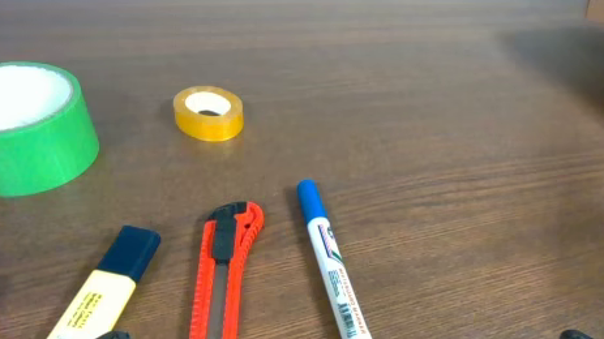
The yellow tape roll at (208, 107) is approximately 5 cm in width.
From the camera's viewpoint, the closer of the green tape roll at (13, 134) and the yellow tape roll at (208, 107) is the green tape roll.
